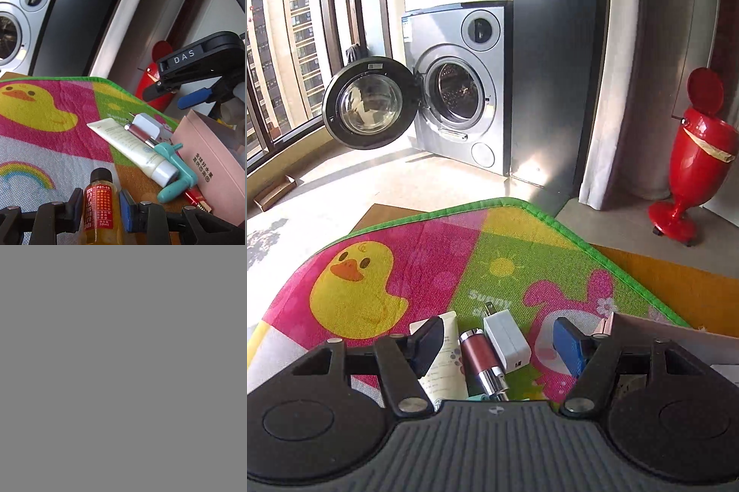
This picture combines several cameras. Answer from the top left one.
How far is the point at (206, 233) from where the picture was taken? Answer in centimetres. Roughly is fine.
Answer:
~6 centimetres
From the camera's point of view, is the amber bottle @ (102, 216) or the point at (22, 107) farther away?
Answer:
the point at (22, 107)
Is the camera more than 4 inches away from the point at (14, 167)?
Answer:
yes
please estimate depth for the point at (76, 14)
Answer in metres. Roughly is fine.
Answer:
~1.03 metres
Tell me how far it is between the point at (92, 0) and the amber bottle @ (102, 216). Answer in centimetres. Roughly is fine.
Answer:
~116 centimetres
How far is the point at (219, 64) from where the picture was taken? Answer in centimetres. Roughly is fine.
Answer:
~17 centimetres
